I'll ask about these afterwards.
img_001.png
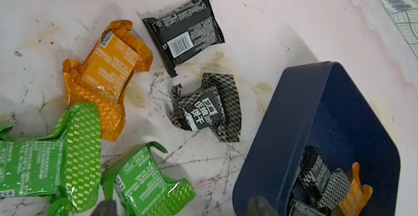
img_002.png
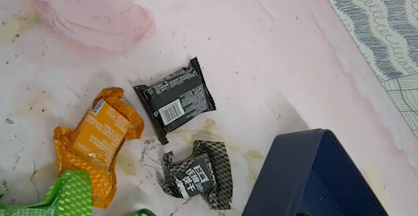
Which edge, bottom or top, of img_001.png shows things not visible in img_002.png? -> Bottom
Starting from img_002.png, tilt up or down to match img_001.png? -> Down
